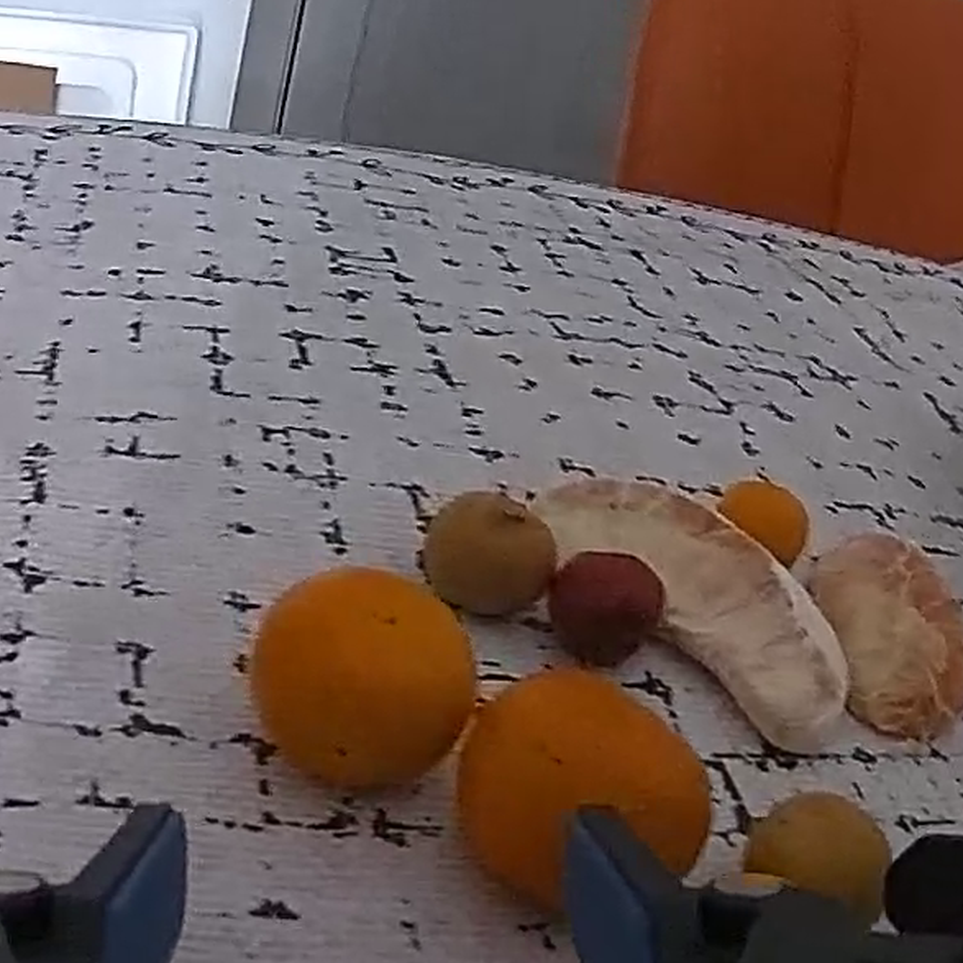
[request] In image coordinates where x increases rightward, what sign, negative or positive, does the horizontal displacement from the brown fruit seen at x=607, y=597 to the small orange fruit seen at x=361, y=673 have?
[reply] Negative.
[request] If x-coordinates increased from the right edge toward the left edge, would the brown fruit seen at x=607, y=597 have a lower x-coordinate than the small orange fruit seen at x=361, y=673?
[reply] Yes.
